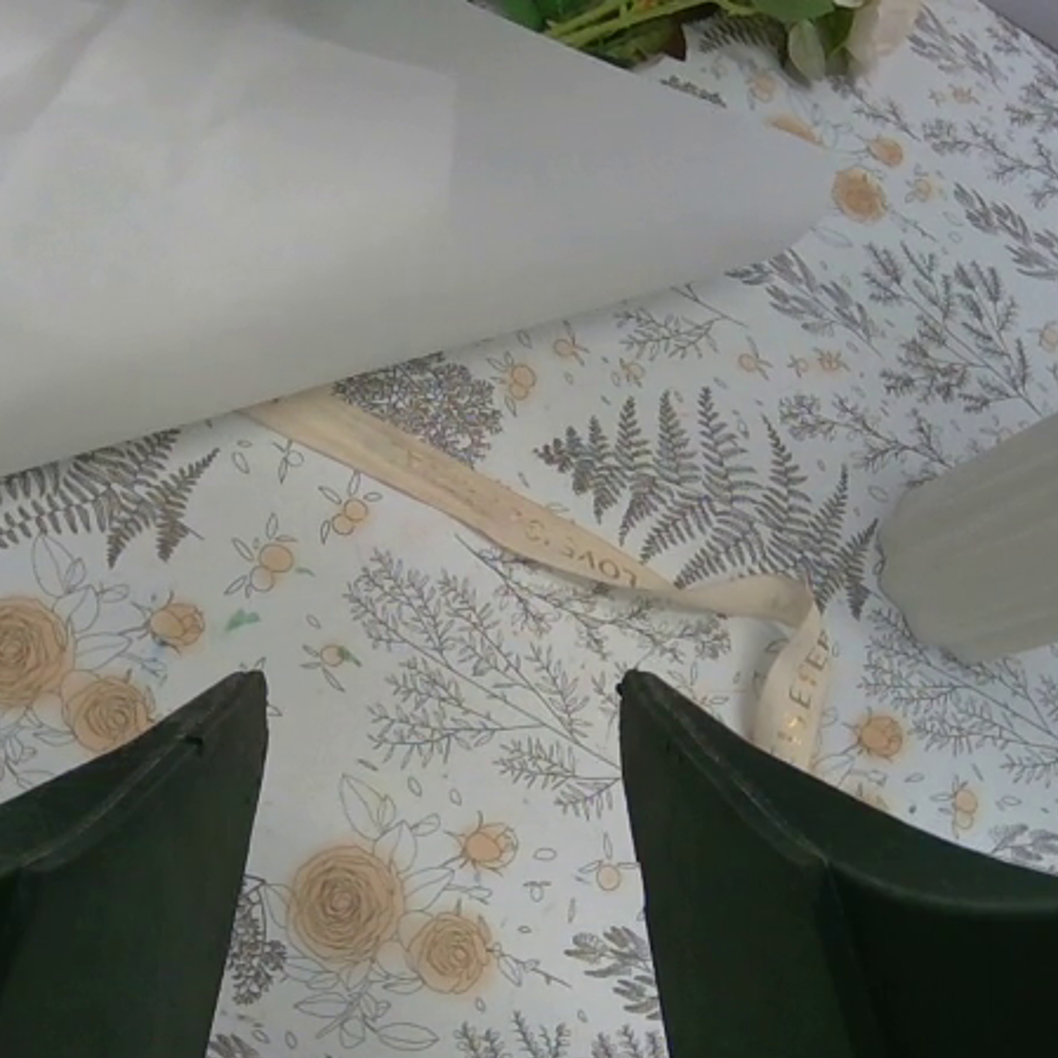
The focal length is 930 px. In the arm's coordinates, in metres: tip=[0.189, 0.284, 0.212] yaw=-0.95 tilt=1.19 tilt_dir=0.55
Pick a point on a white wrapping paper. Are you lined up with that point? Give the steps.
White wrapping paper: at (104, 222)
Going straight down, the gripper lands at: (350, 796)
Offset right in the picture ~ -0.094 m
Offset up in the picture ~ 0.177 m
Picture right, in the arm's axes = (cos(yaw), sin(yaw)) = (cos(-0.95), sin(-0.95)) = (0.582, -0.813)
Picture up, in the arm's axes = (-sin(yaw), cos(yaw)) = (0.813, 0.582)
Move = offset right * picture right + offset up * picture up = -0.094 * (0.582, -0.813) + 0.177 * (0.813, 0.582) = (0.089, 0.179) m
New position = tip + move = (0.189, 0.284) + (0.089, 0.179) = (0.278, 0.463) m
Length of the move = sqrt(0.089**2 + 0.179**2) = 0.200 m
Lined up (within 0.02 m)? 0.200 >= 0.02, so no
